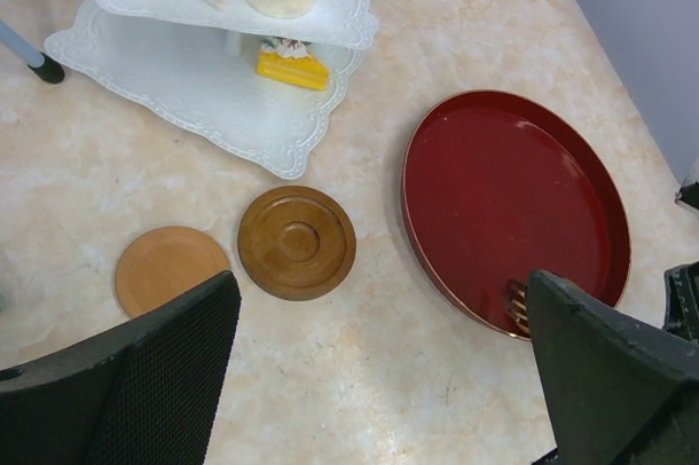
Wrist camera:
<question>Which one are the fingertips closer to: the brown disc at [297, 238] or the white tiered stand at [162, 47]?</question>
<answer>brown disc</answer>
